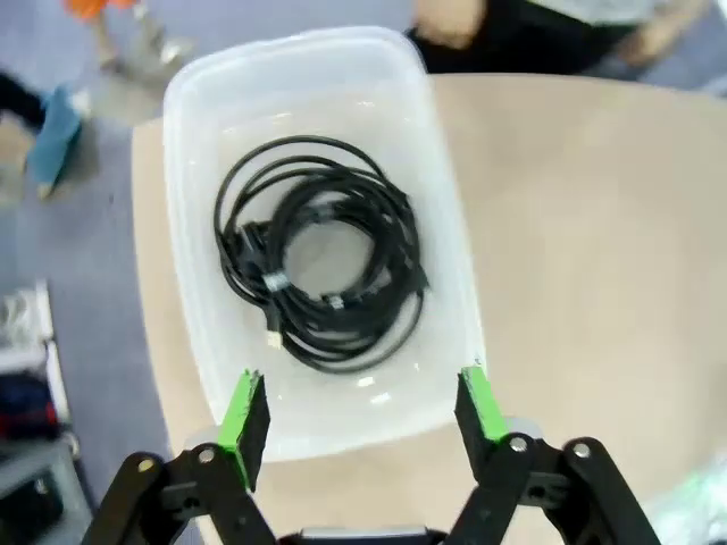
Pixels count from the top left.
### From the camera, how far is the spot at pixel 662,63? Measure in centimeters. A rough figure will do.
The spot at pixel 662,63 sits about 142 centimeters away.

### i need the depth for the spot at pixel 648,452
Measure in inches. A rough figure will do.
That's 17 inches.

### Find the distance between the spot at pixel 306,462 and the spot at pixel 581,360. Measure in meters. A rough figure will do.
~0.33 meters

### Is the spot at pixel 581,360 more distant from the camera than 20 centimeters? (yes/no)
yes

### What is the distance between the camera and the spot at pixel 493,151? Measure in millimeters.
Estimated at 423 millimeters.

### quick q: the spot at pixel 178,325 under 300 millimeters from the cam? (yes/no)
no

